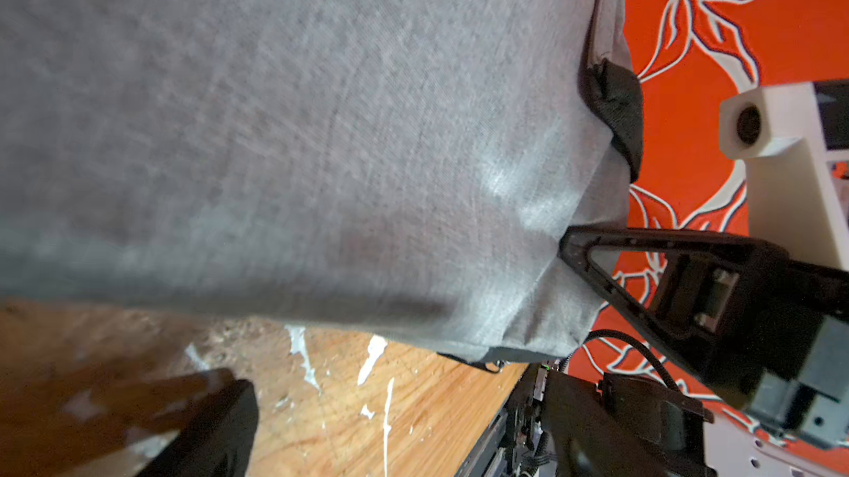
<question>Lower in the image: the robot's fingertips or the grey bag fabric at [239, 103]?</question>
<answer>The robot's fingertips</answer>
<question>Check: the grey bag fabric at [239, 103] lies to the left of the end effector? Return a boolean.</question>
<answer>True</answer>
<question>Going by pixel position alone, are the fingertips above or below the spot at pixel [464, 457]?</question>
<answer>Above</answer>
